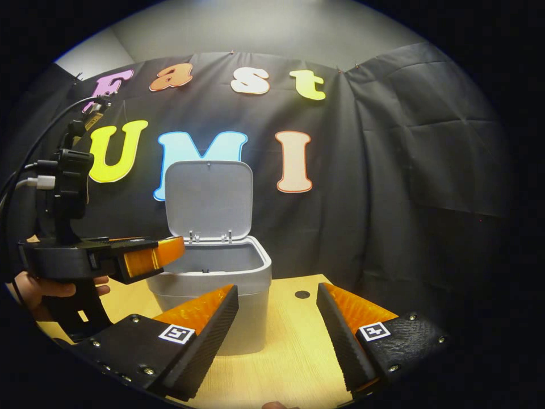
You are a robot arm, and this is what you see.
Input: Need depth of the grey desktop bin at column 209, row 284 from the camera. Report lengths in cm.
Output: 22.7 cm
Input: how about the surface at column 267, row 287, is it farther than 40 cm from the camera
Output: no
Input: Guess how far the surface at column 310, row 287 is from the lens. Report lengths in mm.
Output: 608 mm
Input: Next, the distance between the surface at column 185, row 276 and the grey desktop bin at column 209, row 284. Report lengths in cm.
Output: 3.7 cm
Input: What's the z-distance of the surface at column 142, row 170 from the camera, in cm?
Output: 55.9 cm
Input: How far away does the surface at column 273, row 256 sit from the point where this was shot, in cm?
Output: 73.1 cm
